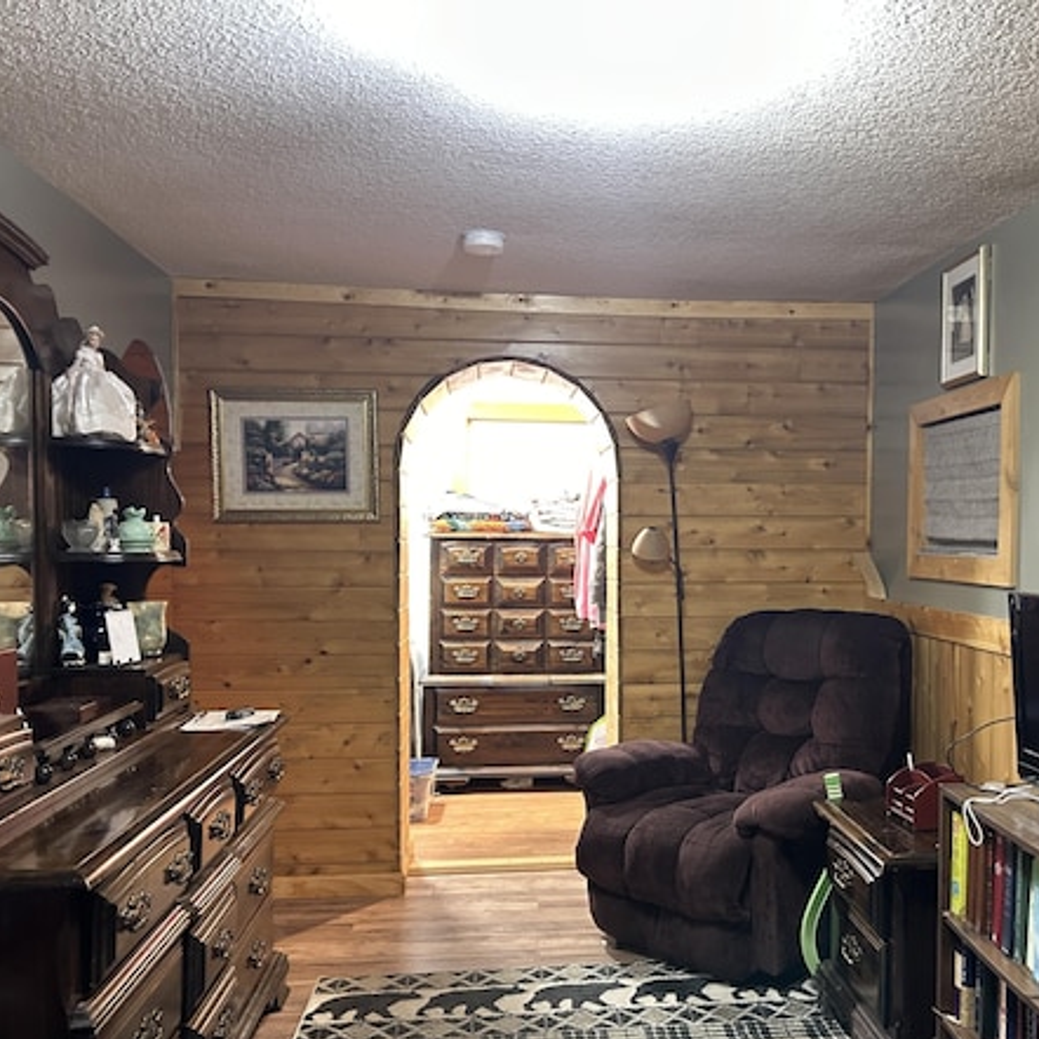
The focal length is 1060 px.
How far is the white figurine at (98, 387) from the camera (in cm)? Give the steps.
Edge pixels: (94, 327), (94, 438)
Physical size ≈ 27.4 cm
Apparent size = 438 − 327 = 111 px
Distance = focal length × physical size / apparent size = 1060 × 27.4 / 111 = 261.7 cm
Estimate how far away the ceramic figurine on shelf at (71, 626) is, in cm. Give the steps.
Edge pixels: (68, 595), (73, 665)
Physical size ≈ 17.7 cm
Apparent size = √((73 − 68)² + (665 − 595)²) = 70 px
Distance = focal length × physical size / apparent size = 1060 × 17.7 / 70 = 268.0 cm
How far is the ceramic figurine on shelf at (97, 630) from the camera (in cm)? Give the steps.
Edge pixels: (110, 580), (96, 661)
Physical size ≈ 21.0 cm
Apparent size = √((110 − 96)² + (661 − 580)²) = 82 px
Distance = focal length × physical size / apparent size = 1060 × 21.0 / 82 = 271.5 cm
